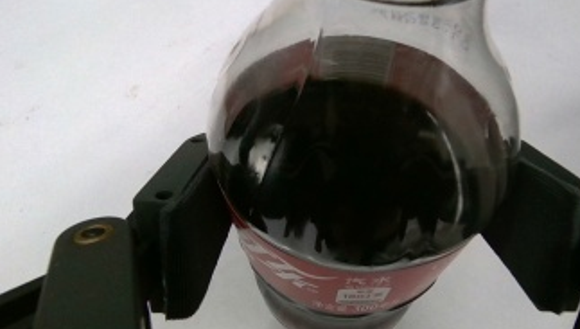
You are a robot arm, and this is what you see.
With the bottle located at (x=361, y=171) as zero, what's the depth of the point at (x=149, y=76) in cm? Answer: I'd say 20.4 centimetres.
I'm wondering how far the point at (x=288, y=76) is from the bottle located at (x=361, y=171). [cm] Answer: approx 2.0 centimetres
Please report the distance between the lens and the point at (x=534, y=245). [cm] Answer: I'd say 7.5 centimetres.
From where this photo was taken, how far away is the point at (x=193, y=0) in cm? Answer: 30.6 centimetres.
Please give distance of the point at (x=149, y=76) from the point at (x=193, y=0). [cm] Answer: ~8.2 centimetres
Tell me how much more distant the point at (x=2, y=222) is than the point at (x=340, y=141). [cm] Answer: 15.1 centimetres more distance.
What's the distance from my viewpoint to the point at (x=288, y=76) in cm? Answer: Estimated at 6.5 centimetres.
